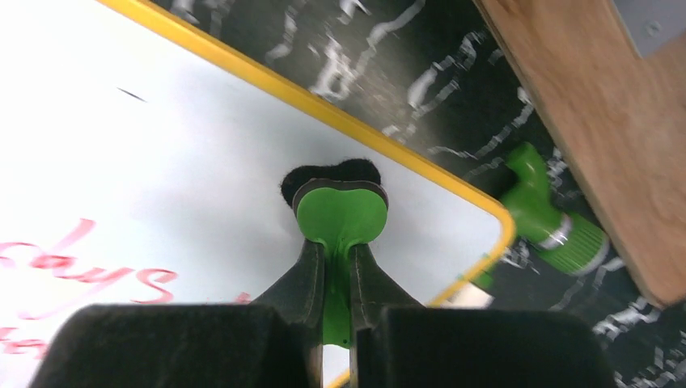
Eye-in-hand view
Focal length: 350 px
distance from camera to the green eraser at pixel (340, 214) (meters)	0.125
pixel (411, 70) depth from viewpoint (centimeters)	22.7
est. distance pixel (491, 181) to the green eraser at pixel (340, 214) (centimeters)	16.0
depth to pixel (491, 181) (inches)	9.6
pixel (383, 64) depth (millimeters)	227
